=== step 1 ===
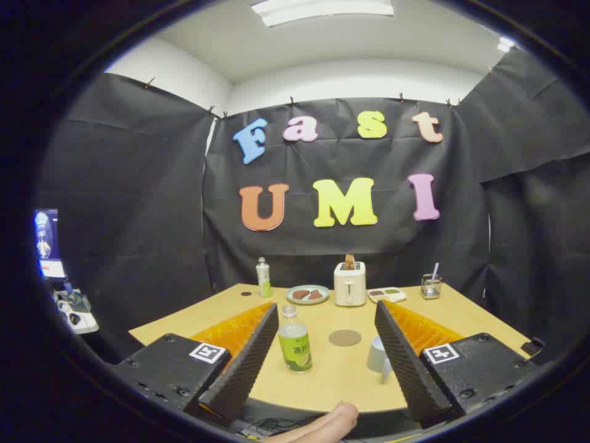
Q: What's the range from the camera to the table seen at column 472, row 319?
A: about 34.3 centimeters
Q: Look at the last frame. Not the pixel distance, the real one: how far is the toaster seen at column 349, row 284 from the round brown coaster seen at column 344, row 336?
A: about 25.8 centimeters
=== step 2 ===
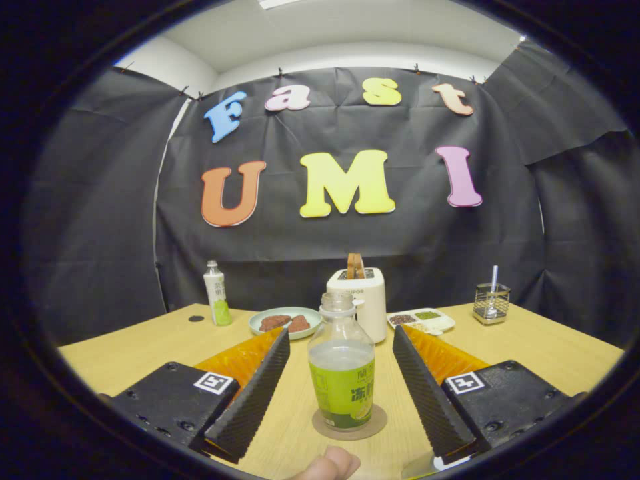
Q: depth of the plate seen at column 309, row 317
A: about 57.1 centimeters
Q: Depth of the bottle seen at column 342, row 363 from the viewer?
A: about 15.6 centimeters
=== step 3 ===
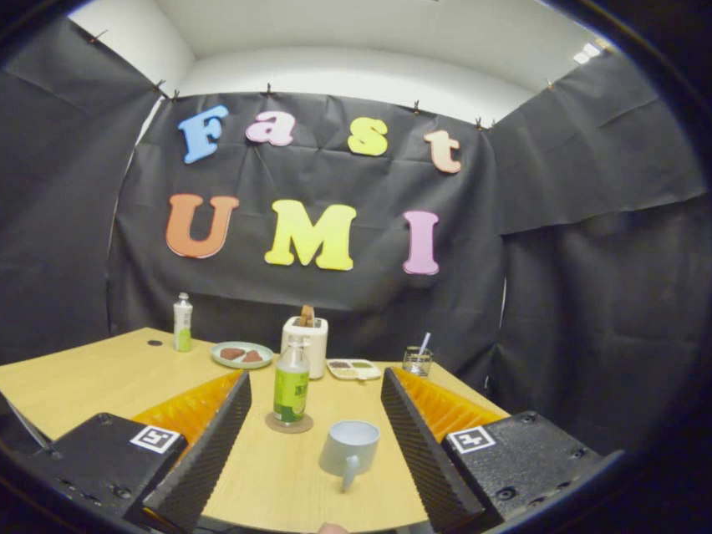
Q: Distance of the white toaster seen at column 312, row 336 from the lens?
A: about 66.6 centimeters
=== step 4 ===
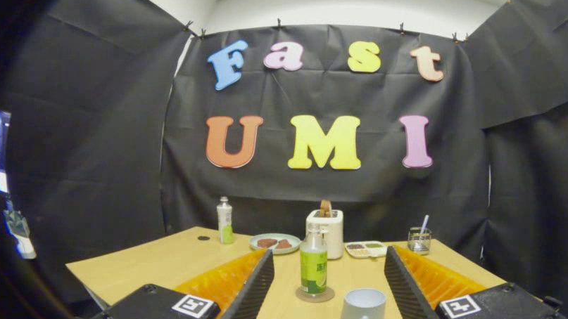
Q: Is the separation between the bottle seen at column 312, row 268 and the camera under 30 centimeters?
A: nope
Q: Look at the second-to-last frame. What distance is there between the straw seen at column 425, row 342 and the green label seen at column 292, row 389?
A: about 51.1 centimeters
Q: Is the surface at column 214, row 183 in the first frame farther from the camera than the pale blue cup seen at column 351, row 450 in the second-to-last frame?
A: yep
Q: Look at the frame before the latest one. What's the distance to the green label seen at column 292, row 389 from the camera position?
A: about 42.0 centimeters
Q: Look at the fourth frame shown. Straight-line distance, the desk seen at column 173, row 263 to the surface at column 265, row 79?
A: about 105.9 centimeters
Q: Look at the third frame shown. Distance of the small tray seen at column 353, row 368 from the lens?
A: about 77.0 centimeters
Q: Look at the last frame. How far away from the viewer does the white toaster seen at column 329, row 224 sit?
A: about 67.4 centimeters
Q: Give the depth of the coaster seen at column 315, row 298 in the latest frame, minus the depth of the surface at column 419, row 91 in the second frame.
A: -31.1 centimeters
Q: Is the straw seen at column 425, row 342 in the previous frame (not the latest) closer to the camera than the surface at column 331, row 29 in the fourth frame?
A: yep
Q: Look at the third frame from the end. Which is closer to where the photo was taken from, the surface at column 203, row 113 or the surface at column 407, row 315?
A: the surface at column 407, row 315
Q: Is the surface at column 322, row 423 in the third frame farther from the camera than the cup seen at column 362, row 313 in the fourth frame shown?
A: yep
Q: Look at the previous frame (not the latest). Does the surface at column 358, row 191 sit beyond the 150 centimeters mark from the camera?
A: nope
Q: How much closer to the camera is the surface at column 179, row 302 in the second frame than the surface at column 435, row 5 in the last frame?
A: 27.7 centimeters
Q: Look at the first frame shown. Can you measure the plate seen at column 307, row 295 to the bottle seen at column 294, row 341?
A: about 55.1 centimeters
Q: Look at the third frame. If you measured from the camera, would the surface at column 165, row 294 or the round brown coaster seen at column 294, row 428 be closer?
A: the round brown coaster seen at column 294, row 428
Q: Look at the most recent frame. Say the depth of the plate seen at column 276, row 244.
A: about 79.6 centimeters
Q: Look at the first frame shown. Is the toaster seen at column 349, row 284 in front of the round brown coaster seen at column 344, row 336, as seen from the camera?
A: nope
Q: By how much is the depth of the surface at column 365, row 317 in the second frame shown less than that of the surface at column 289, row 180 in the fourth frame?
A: 65.4 centimeters
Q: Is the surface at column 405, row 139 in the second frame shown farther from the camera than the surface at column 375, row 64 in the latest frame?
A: nope
